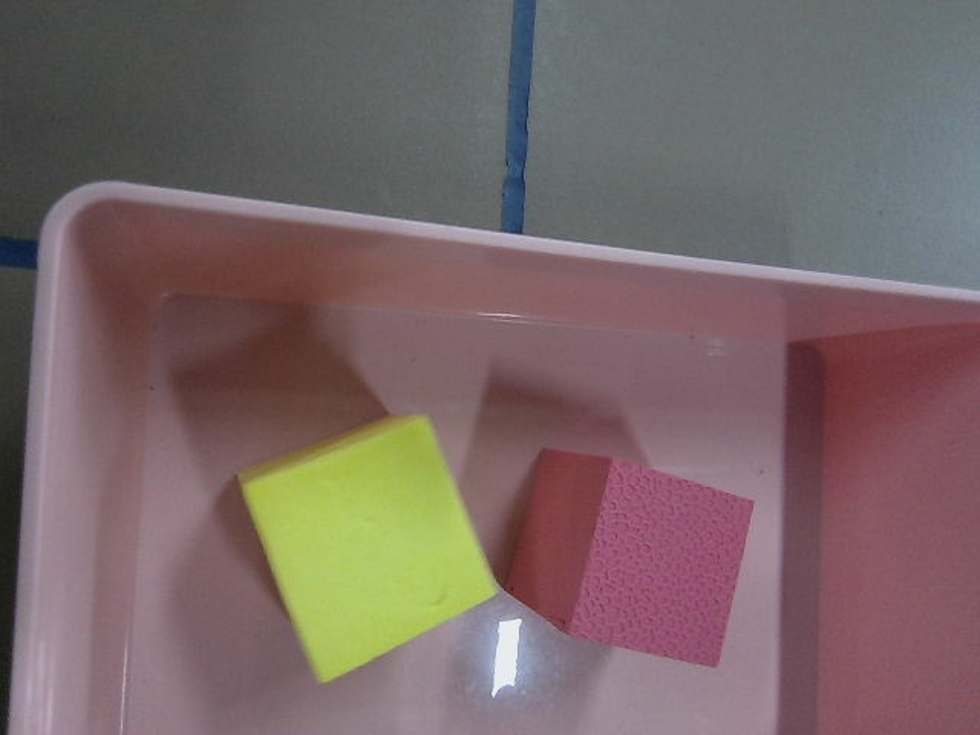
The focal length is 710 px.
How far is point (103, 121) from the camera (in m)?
0.26
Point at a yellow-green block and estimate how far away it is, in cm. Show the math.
Position in the image: (359, 513)
Edge pixels: (276, 579), (461, 504)
Size in the image = sqrt((461 - 276)^2 + (579 - 504)^2) = 200 px
Real size ≈ 5.9 cm
Distance from the camera = focal length * real size / size in the image = 710 * 5.9 / 200 = 20.9 cm
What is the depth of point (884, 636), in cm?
31.2
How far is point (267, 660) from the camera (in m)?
0.26
